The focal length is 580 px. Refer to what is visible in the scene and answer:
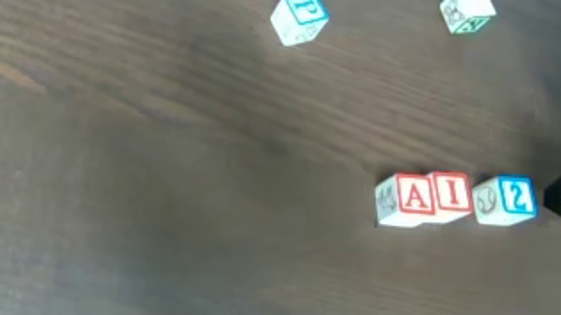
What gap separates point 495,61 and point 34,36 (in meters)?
0.40

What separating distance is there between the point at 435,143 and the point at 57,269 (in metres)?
0.31

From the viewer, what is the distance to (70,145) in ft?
1.25

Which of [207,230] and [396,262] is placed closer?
[207,230]

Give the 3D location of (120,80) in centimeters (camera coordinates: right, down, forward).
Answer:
(-11.8, -5.6, 41.1)

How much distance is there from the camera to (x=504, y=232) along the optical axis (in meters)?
0.48

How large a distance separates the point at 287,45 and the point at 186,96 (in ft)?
0.33

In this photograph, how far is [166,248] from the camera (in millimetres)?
380

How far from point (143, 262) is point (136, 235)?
18 millimetres

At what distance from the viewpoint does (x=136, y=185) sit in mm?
387

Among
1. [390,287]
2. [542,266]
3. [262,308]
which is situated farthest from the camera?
[542,266]

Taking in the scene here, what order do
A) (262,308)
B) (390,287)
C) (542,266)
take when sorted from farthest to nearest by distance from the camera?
(542,266), (390,287), (262,308)

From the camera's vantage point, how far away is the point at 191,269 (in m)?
0.38

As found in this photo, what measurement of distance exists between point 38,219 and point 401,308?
0.848 feet

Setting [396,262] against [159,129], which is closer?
[159,129]

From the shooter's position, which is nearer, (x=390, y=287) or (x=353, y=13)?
(x=390, y=287)

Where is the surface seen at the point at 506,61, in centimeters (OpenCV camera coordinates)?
(20.1, -8.7, 55.4)

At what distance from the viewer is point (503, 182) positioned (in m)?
0.44

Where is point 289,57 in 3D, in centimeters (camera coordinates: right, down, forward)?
(0.5, -8.0, 47.1)

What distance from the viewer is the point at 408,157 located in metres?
0.48

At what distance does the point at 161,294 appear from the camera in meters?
0.37

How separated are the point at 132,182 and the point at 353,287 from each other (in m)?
0.17

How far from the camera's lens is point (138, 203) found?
383 mm
